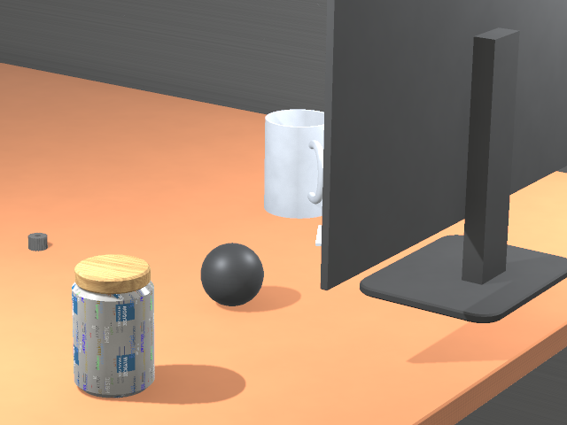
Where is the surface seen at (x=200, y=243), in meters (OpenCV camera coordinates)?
(-0.096, 0.036, 2.042)

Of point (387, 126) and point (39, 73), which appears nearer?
point (387, 126)

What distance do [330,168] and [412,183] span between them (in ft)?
0.54

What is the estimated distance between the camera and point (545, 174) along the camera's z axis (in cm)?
204.2

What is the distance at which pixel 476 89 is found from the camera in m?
1.84

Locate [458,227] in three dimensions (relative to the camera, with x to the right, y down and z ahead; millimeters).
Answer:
(210, 18, 2112)

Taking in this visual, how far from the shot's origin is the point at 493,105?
1836mm

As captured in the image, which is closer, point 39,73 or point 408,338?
point 408,338

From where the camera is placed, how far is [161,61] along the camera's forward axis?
2.68 metres

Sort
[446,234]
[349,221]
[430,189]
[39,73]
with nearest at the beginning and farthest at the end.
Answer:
[349,221] < [430,189] < [446,234] < [39,73]

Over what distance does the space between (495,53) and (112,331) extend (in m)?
0.51

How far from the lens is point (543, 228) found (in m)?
2.11

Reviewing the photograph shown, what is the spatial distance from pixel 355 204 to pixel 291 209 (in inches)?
17.51

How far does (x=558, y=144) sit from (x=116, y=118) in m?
0.76

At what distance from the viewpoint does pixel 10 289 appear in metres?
1.89

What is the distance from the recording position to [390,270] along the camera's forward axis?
1934mm

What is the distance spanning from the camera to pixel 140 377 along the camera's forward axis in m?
1.62
